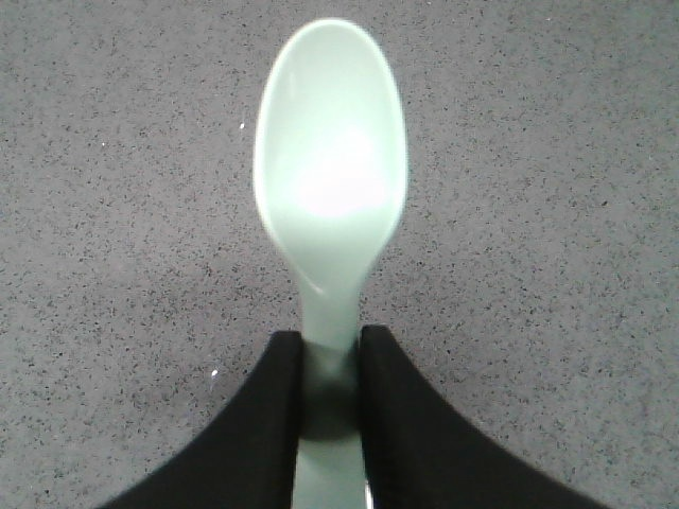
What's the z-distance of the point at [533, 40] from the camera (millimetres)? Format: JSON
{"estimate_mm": 490}
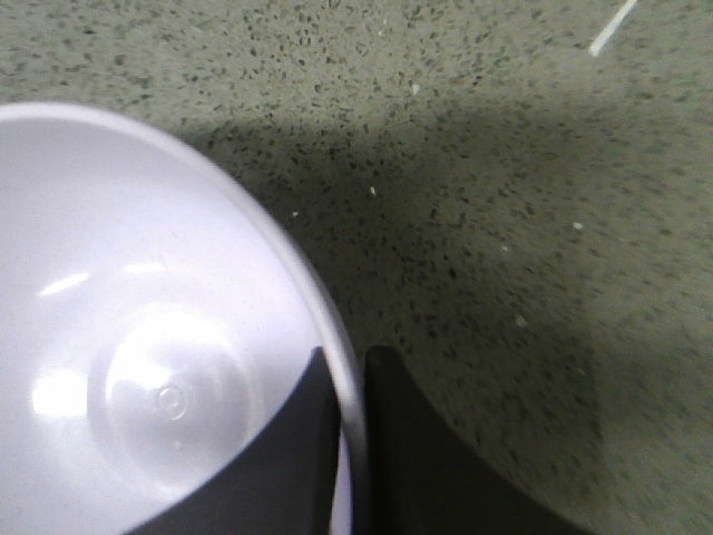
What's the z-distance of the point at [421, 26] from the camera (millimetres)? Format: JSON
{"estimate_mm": 187}
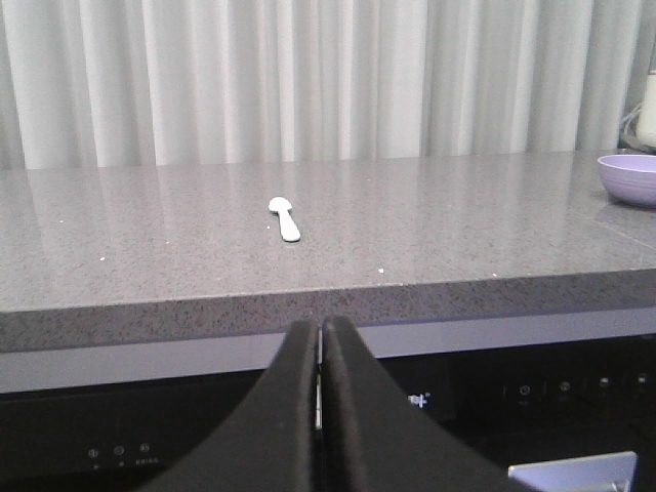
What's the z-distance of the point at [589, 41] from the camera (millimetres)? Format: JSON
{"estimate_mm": 1104}
